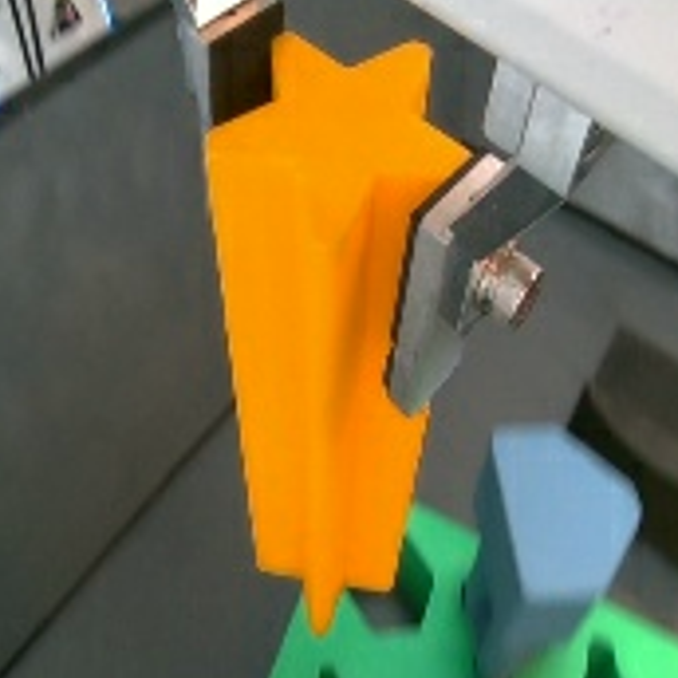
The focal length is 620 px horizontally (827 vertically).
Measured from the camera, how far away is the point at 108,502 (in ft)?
1.339

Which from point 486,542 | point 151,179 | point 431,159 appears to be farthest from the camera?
point 151,179

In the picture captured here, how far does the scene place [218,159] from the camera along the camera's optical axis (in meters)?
0.131

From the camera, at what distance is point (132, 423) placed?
422mm

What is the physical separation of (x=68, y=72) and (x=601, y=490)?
1.266 feet

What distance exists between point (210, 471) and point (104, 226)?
151 millimetres

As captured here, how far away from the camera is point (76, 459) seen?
1.299 ft

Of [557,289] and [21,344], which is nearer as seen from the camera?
[21,344]

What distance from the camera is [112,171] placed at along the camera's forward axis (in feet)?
1.395

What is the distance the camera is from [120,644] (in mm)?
376

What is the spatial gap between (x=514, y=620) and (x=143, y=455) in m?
0.268

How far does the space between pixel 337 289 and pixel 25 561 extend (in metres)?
0.332

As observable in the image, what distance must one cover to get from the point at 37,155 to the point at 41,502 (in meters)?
0.170

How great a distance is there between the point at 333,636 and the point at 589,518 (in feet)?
0.479

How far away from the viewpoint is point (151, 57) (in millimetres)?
450

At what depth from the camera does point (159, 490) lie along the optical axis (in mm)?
438

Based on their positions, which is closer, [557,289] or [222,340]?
[222,340]

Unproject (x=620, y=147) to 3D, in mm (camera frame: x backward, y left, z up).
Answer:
(-611, -262, 133)

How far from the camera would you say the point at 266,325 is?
14.7 centimetres

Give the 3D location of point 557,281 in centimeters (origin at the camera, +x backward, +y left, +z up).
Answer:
(-57.7, -19.5, 3.7)

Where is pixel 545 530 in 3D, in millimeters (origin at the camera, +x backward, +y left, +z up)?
(-269, -88, -62)

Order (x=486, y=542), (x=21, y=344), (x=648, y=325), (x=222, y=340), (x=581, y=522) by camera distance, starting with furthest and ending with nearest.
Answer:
(x=648, y=325) > (x=222, y=340) > (x=21, y=344) > (x=486, y=542) > (x=581, y=522)
